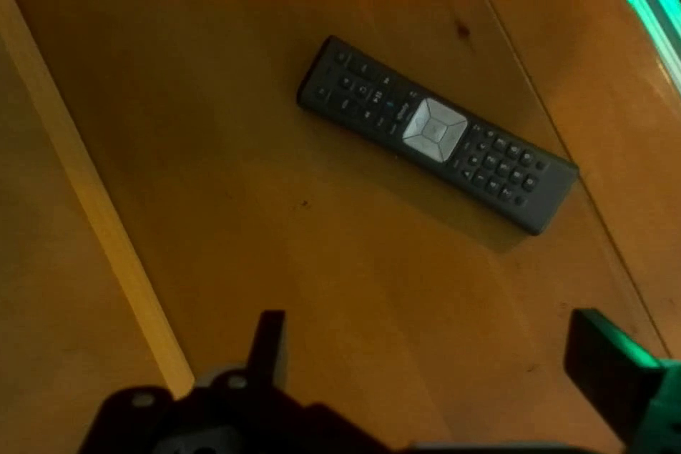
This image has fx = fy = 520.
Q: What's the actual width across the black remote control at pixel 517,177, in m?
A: 0.046 m
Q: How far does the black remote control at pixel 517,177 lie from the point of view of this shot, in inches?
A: 13.6 in
